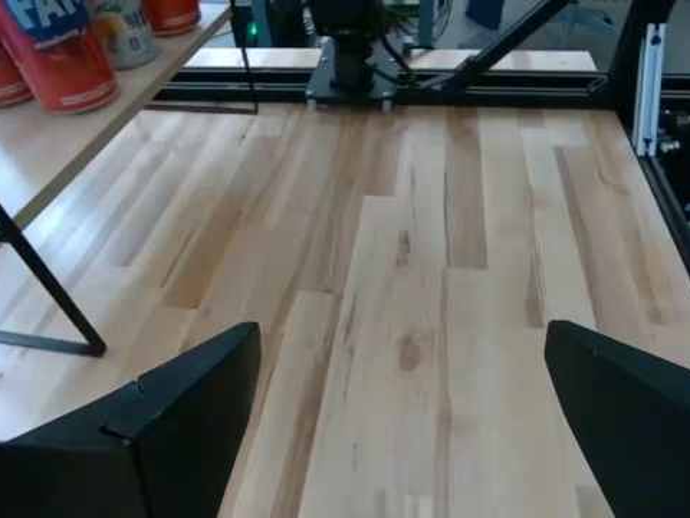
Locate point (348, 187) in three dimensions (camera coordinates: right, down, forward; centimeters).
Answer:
(0.5, -8.3, 54.4)

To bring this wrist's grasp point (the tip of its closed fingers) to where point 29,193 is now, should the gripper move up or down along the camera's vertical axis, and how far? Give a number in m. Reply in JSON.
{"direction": "up", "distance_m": 0.066}

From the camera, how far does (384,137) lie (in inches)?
24.19

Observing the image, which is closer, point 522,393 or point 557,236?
point 522,393

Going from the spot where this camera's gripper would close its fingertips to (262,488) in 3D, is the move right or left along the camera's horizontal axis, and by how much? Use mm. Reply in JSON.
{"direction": "left", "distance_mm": 72}

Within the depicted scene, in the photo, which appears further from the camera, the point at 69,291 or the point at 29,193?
the point at 69,291

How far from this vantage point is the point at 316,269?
461 millimetres

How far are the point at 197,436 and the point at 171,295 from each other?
0.401m

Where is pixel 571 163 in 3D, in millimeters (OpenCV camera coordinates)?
(272, -115, 545)

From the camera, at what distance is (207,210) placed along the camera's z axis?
1.759 ft

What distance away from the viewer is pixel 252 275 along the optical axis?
0.461m

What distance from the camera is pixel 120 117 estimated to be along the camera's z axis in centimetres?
40.4

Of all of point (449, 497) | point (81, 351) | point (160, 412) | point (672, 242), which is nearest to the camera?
point (160, 412)

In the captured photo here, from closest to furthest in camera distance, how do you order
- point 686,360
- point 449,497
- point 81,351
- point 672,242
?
point 449,497 → point 686,360 → point 81,351 → point 672,242

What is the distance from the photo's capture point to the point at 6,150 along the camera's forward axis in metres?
0.373

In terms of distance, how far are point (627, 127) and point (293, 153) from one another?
43.6cm

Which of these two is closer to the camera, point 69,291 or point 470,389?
point 470,389

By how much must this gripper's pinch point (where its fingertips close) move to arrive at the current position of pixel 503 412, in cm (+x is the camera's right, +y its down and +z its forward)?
(10.5, 9.5, 23.5)

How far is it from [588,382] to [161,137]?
26.34 inches

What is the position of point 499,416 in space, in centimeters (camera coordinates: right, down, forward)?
(11.6, 11.8, 34.1)

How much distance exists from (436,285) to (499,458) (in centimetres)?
16.3

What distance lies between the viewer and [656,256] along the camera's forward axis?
434 millimetres

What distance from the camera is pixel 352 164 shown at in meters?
0.576

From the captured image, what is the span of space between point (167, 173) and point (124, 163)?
0.236 feet

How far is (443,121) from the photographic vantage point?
24.78 inches

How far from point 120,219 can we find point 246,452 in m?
0.327

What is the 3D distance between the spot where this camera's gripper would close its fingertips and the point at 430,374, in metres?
0.278
